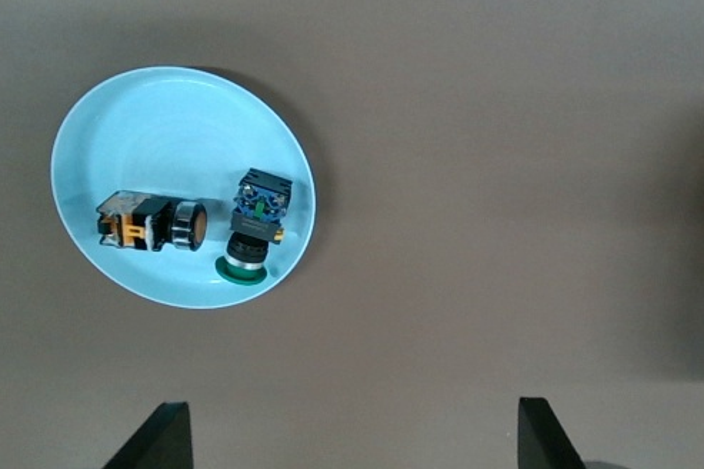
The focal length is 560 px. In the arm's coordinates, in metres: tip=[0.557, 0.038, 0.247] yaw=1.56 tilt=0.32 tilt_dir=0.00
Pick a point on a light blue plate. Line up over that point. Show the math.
Light blue plate: at (162, 130)
Going straight down, the gripper lands at: (375, 146)
Gap right in the picture ≈ -0.150 m
Gap up in the picture ≈ 0.015 m
Picture right, in the arm's axes = (cos(yaw), sin(yaw)) = (cos(1.56), sin(1.56)) = (0.011, 1.000)
Picture up, in the arm's axes = (-sin(yaw), cos(yaw)) = (-1.000, 0.011)
Move = gap right * picture right + gap up * picture up = -0.150 * (0.011, 1.000) + 0.015 * (-1.000, 0.011) = (-0.017, -0.150) m
Target = tip + move = (0.557, 0.038) + (-0.017, -0.150) = (0.540, -0.112) m
Length of the move = sqrt((-0.017)^2 + (-0.150)^2) = 0.151 m
Lined up before moving (within 0.02 m)? 0.151 >= 0.02, so no
